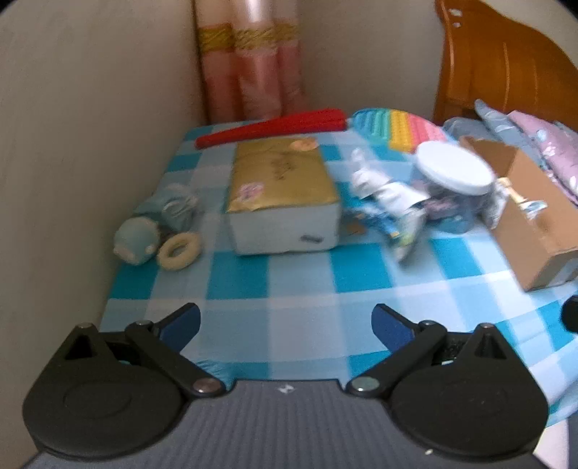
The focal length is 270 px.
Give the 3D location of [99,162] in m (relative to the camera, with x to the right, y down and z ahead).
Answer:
(-0.196, -0.084, 0.224)

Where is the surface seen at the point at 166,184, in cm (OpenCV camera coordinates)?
(-17.9, -8.7, 36.8)

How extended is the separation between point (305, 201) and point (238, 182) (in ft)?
0.222

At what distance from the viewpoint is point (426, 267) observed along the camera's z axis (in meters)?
0.246

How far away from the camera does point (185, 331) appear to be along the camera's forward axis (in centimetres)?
11.9

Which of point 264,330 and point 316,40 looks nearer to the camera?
point 264,330

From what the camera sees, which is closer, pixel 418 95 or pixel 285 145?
pixel 285 145

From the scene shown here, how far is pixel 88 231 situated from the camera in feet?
0.690

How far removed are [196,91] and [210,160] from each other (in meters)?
0.287

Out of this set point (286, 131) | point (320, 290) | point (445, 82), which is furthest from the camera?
point (445, 82)

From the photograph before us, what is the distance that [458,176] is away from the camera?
23.6 centimetres

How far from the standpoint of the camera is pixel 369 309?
0.217 metres

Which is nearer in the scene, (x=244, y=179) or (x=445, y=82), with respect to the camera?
(x=244, y=179)

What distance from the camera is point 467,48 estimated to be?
0.741 meters

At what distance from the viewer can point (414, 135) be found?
1.484 feet

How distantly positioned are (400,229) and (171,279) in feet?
0.729

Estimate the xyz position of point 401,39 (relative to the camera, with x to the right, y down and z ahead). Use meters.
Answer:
(0.528, -0.925, 0.883)

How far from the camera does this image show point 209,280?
0.804 feet

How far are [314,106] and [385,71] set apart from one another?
1.287ft

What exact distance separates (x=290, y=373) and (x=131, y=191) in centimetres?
28.1

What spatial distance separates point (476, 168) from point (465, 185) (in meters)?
0.050

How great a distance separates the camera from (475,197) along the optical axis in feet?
0.796

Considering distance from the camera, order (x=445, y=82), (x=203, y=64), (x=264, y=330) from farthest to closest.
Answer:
(x=445, y=82), (x=203, y=64), (x=264, y=330)
